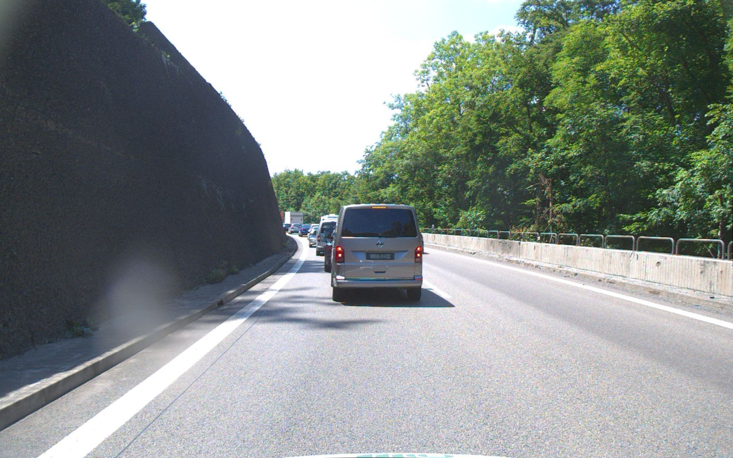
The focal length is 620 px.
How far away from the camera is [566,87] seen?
26.9 meters

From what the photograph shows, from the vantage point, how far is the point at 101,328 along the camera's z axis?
26.8 feet

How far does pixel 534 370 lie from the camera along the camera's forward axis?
21.8 ft

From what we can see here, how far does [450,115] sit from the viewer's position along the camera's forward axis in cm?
5251

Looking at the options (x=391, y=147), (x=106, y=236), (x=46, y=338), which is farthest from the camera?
(x=391, y=147)

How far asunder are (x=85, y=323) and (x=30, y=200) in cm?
163

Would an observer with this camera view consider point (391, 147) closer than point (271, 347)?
No

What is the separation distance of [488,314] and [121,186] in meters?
6.74

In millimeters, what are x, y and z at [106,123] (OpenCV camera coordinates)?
(-4635, -1698, 10736)

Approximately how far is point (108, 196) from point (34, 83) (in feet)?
6.88

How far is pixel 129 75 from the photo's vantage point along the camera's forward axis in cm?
1295

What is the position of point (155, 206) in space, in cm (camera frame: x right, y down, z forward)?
(-432, -36, 1231)

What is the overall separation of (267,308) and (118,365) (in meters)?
4.79

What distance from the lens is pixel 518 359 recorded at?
7.06 metres

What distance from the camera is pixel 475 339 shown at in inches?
330

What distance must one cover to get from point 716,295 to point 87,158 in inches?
474

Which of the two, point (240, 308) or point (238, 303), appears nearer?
point (240, 308)

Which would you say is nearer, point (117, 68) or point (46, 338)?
point (46, 338)

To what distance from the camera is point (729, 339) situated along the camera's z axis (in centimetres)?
862

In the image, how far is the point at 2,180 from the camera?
276 inches

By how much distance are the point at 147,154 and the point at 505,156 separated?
32834 mm

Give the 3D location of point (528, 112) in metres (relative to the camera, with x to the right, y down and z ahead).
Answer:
(10.96, -7.53, 43.27)

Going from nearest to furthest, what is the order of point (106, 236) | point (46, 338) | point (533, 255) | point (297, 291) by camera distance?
point (46, 338)
point (106, 236)
point (297, 291)
point (533, 255)
